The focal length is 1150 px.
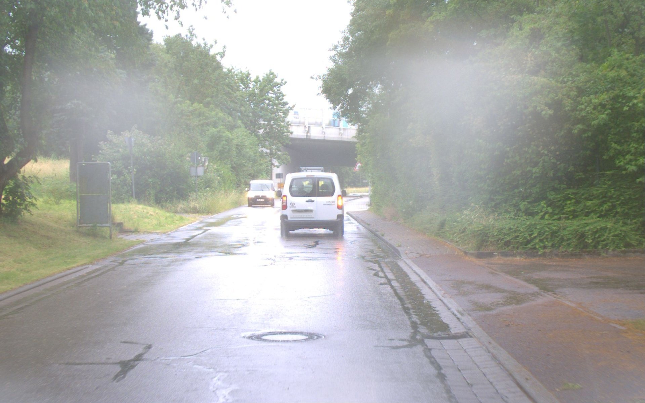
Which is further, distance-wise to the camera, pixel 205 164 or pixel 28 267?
pixel 205 164

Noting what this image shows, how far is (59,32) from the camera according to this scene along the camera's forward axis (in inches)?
1123

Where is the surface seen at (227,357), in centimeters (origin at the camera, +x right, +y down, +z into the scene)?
(-80, 138, 995)

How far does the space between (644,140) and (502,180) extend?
317 cm

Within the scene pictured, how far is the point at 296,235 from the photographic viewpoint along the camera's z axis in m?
31.6

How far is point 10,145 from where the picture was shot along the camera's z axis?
2708 cm

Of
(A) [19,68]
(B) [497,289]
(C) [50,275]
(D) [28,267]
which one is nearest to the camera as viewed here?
(B) [497,289]

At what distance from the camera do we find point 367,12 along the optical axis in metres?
36.7

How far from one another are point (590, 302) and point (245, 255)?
34.4 ft

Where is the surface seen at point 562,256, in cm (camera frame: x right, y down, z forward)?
(448, 109, 2133)

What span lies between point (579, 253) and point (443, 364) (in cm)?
1218

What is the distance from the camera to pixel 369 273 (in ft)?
61.8

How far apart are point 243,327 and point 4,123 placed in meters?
16.6

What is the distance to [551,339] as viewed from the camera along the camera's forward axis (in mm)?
11052

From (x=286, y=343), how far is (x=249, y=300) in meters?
4.23

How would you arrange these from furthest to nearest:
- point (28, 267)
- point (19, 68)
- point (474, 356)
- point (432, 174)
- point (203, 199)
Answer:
1. point (203, 199)
2. point (432, 174)
3. point (19, 68)
4. point (28, 267)
5. point (474, 356)

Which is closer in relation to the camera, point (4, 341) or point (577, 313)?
point (4, 341)

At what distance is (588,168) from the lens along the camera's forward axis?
22.4 meters

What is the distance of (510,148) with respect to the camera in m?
22.7

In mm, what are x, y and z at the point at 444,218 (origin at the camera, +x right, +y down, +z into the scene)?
(3226, 544, 29944)

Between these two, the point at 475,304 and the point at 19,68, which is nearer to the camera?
the point at 475,304

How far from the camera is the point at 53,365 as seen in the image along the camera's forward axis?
9.54 m

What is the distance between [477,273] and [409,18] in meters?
17.9
